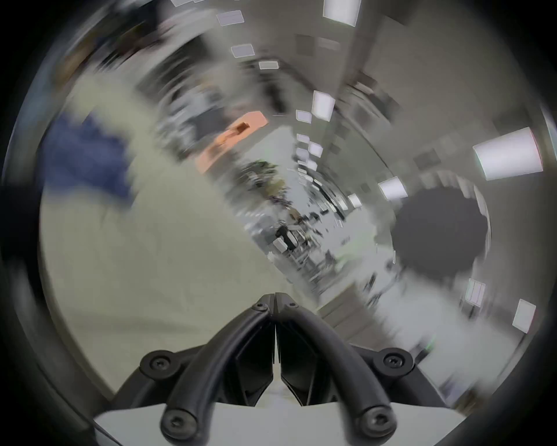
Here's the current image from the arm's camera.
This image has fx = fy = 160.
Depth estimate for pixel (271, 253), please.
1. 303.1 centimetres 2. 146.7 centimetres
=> 1.
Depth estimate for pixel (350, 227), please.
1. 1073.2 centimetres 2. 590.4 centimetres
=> 2.
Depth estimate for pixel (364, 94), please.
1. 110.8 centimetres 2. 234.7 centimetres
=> 2.
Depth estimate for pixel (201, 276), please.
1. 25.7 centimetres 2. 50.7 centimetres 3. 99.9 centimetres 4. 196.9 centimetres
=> 2.
